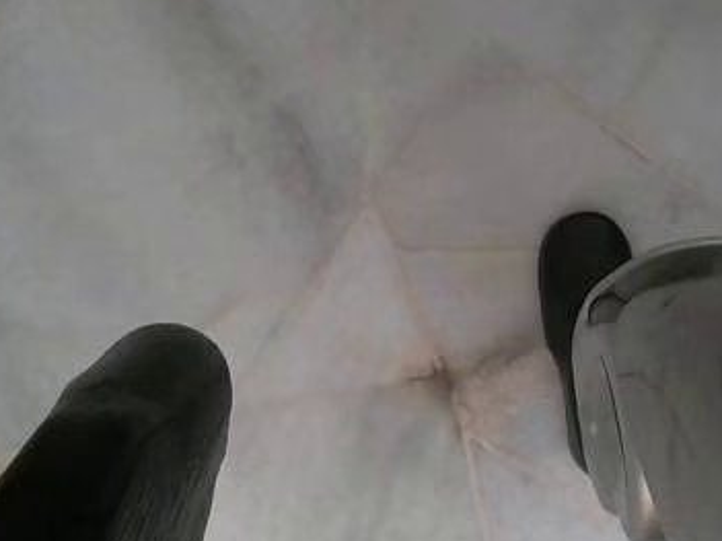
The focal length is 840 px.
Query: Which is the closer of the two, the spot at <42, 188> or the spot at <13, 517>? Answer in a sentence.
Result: Pretty sure it's the spot at <13, 517>.
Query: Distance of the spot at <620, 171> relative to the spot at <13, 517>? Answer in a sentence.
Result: That's roughly 544 millimetres.
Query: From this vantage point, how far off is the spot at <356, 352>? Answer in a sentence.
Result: The depth is 598 millimetres.
